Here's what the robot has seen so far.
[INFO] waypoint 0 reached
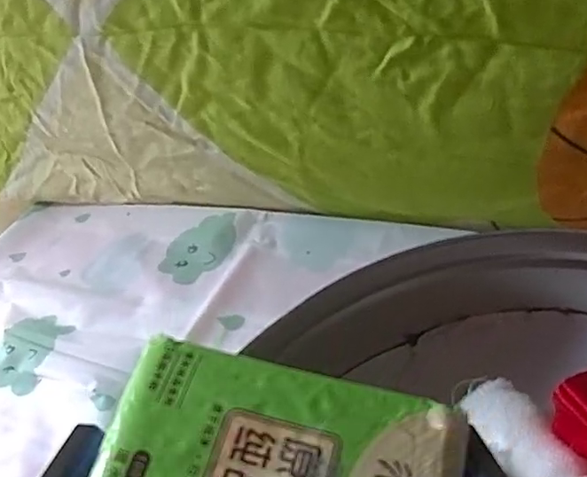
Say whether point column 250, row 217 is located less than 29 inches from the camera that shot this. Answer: yes
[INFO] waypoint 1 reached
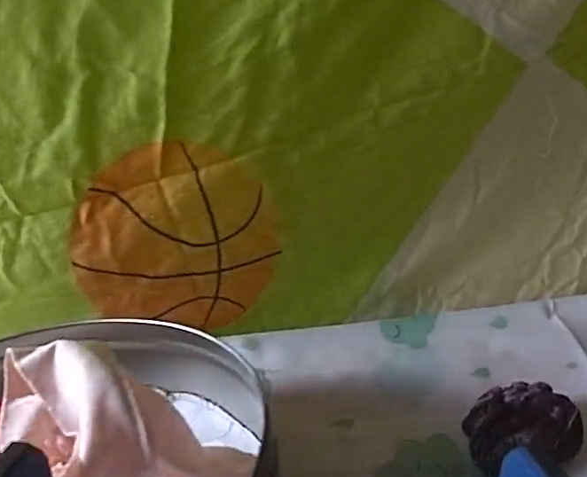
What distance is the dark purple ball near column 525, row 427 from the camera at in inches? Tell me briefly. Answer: Estimated at 8.2 inches.
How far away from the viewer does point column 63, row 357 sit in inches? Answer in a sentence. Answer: It's about 7.3 inches away.
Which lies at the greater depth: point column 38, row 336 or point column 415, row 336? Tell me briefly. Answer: Probably point column 415, row 336.
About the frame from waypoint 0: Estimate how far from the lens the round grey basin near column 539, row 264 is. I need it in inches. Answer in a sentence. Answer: The depth is 8.3 inches.
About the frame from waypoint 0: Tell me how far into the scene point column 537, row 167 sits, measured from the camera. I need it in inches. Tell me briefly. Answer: 10.0 inches, roughly.
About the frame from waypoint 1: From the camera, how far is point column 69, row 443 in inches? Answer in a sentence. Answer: The camera is 6.6 inches from point column 69, row 443.
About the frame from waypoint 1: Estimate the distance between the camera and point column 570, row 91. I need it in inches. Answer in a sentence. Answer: It's about 12.5 inches away.
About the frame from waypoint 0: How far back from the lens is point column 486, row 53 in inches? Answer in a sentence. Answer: It's 8.9 inches away.
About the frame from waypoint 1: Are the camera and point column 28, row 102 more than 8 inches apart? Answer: yes
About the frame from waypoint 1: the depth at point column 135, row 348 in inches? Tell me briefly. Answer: Somewhere near 12.0 inches.
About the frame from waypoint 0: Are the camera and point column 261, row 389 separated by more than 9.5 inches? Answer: no
